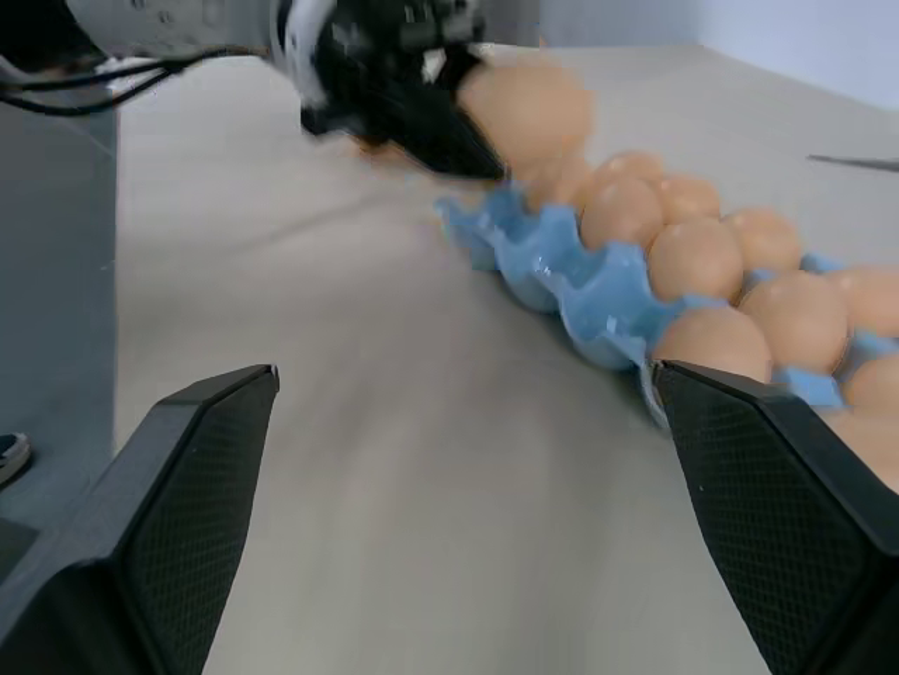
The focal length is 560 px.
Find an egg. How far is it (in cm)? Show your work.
Pixel: (797, 310)
Edges: (774, 277), (832, 369)
Apparent size = √((832 − 774)² + (369 − 277)²) = 109 px
Physical size ≈ 4.3 cm
Distance = focal length × physical size ÷ apparent size = 560 × 4.3 ÷ 109 = 22.1 cm
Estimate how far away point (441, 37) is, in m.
0.240
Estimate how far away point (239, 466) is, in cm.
8.3
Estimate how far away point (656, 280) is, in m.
0.253
